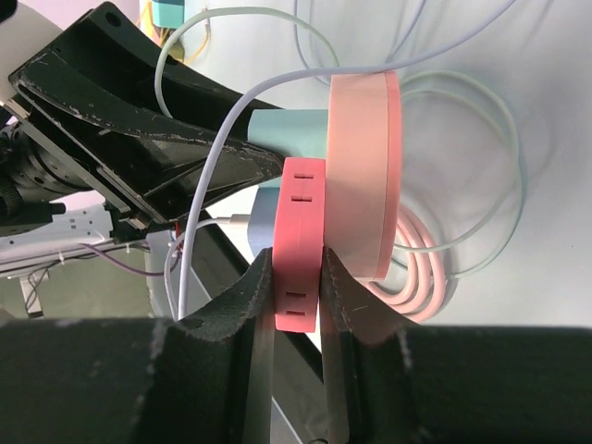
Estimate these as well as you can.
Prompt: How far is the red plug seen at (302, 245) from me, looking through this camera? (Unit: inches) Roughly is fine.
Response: Around 5 inches.

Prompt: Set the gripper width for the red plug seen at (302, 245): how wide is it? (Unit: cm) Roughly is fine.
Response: Close to 2 centimetres.

